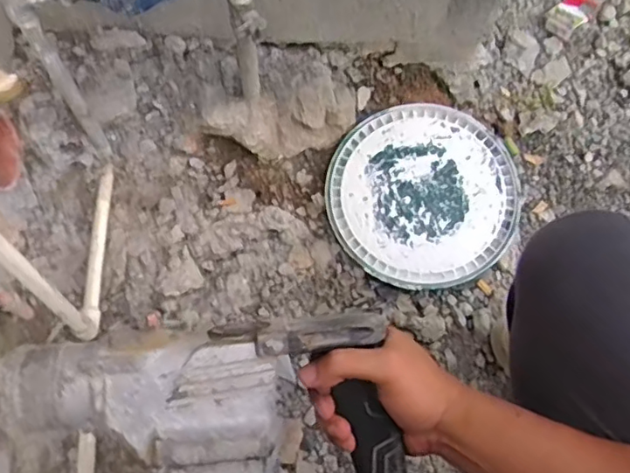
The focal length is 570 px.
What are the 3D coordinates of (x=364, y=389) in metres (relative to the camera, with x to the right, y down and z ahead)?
(0.037, 0.113, 0.422)

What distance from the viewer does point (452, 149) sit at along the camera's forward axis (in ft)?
2.950

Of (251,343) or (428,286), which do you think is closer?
(251,343)

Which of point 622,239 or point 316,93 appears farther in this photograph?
point 316,93

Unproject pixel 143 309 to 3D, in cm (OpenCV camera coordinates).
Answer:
(-26.4, 11.1, 88.4)

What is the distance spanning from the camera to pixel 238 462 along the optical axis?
0.384 metres

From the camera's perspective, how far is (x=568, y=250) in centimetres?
41.7

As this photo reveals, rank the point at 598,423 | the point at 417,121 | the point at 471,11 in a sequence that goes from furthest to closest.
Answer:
the point at 417,121, the point at 471,11, the point at 598,423

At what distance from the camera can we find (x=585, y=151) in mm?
903

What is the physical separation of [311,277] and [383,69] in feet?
1.187

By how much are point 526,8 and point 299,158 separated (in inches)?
19.82

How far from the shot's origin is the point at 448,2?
0.811 meters

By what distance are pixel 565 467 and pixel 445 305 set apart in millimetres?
495

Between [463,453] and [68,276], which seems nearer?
[463,453]

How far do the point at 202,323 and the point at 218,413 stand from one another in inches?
19.35

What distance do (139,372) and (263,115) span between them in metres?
0.567

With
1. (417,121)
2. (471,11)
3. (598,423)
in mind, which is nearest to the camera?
(598,423)

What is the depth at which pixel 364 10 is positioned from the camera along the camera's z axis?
0.820 meters

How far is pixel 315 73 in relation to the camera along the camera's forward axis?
88.6 centimetres

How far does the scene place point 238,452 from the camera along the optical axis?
1.255 ft

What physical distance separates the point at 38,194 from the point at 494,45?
79.5 cm

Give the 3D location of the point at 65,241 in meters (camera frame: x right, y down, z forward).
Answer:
(-0.376, 0.008, 0.864)

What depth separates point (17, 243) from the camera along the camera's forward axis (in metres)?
0.837
